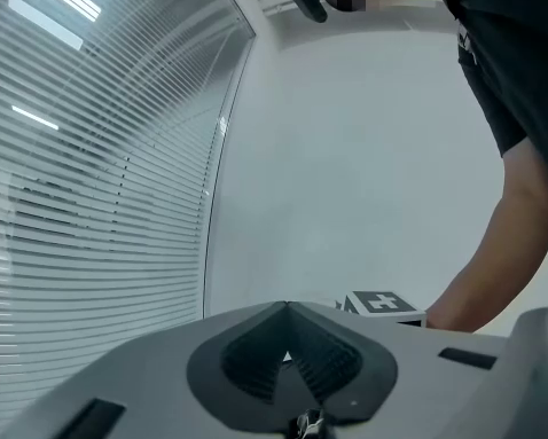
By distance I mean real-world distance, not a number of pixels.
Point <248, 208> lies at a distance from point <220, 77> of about 66.7 cm.
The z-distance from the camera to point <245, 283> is 68.3 cm.
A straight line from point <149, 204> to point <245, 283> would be 45.4 cm long.
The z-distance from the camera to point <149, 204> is 47.2 cm.
